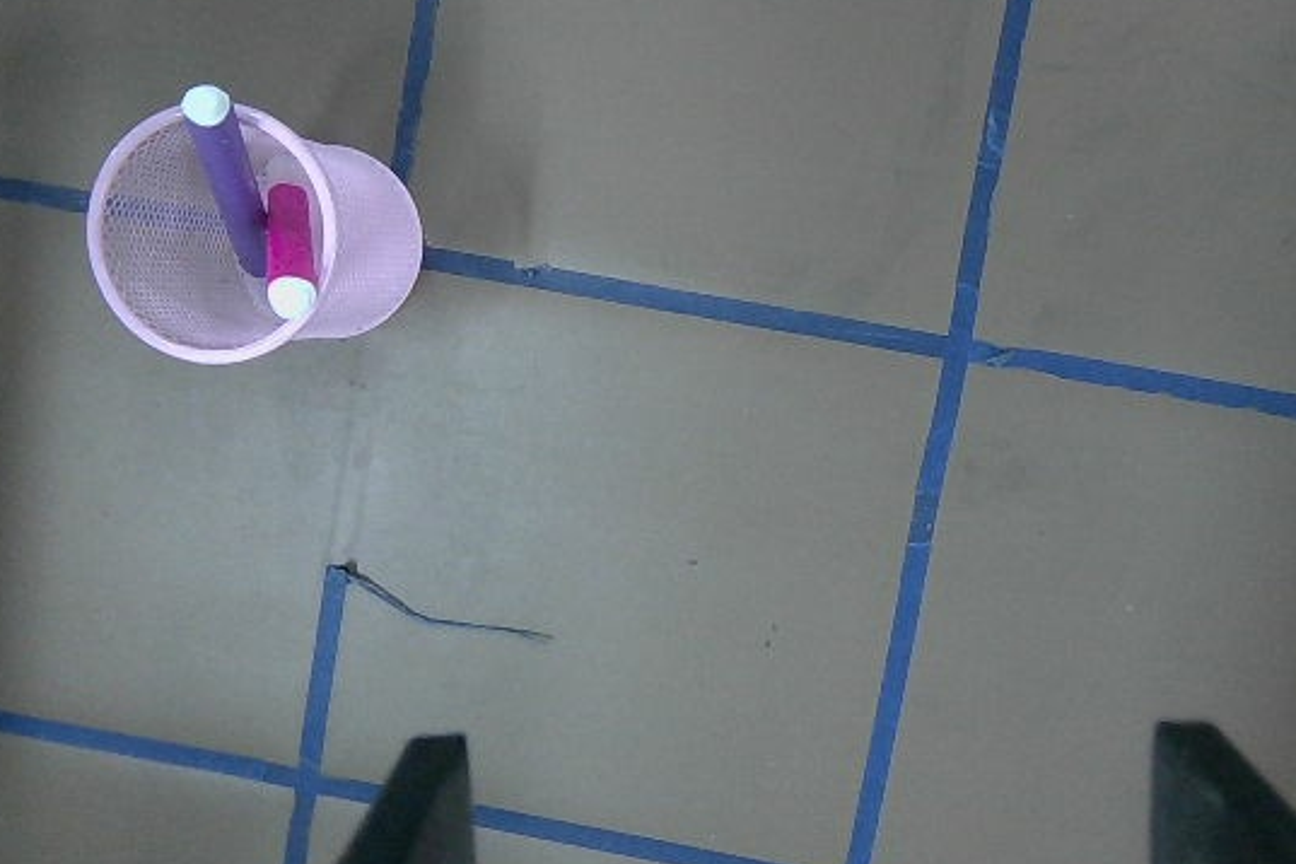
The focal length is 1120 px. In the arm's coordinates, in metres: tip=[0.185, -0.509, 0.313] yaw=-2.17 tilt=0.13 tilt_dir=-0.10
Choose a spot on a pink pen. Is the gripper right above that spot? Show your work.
Pink pen: pixel (290, 240)
Going straight down, the gripper lands at: (800, 486)
Offset right in the image: about -0.178 m
Offset up in the image: about 0.100 m
Image right, in the arm's axes = (cos(yaw), sin(yaw)) = (cos(-2.17), sin(-2.17)) = (-0.564, -0.826)
Image up, in the arm's axes = (-sin(yaw), cos(yaw)) = (0.826, -0.564)
Move = offset right * image right + offset up * image up = -0.178 * (-0.564, -0.826) + 0.100 * (0.826, -0.564) = (0.183, 0.091) m
New position = tip + move = (0.185, -0.509) + (0.183, 0.091) = (0.368, -0.418) m
Distance to move = sqrt(0.183^2 + 0.091^2) = 0.204 m
Lined up (within 0.02 m)? 0.204 >= 0.02, so no
